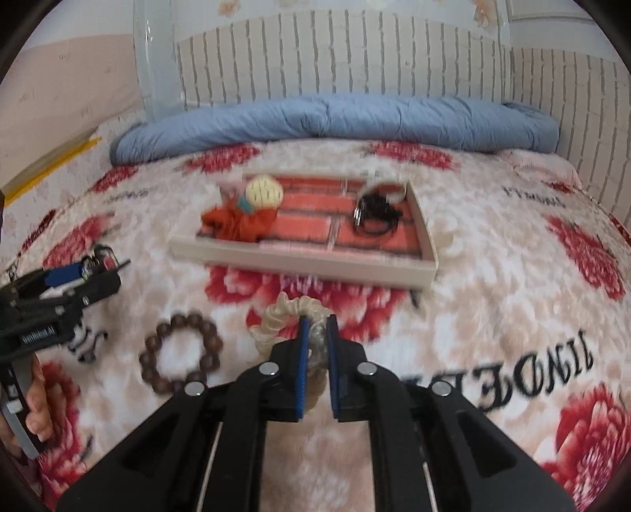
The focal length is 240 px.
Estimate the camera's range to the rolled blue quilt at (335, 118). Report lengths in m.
0.705 m.

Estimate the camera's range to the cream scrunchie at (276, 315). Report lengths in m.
0.138 m.

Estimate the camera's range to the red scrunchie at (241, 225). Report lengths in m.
0.288 m.

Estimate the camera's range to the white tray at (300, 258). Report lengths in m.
0.251 m.

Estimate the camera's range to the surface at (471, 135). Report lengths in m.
0.642 m.

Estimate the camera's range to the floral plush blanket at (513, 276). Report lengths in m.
0.242 m.

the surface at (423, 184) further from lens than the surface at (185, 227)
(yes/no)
Yes.

